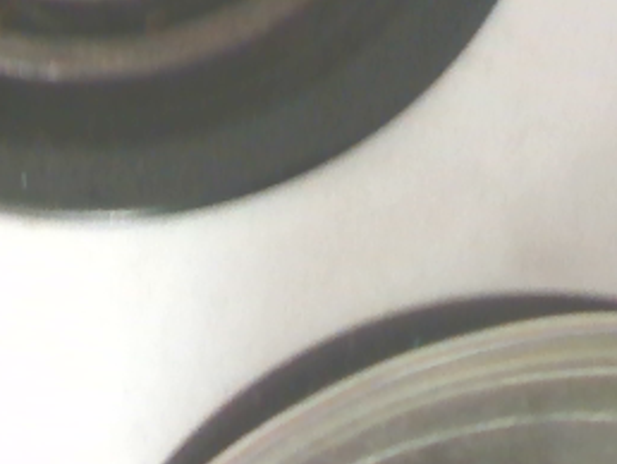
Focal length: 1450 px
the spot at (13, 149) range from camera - 0.289 m
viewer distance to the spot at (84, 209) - 0.286 m
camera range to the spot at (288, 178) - 0.289 m
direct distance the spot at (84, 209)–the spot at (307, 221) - 0.043 m
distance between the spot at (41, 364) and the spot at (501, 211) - 0.096 m
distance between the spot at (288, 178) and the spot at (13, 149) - 0.053 m
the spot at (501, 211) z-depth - 0.291 m
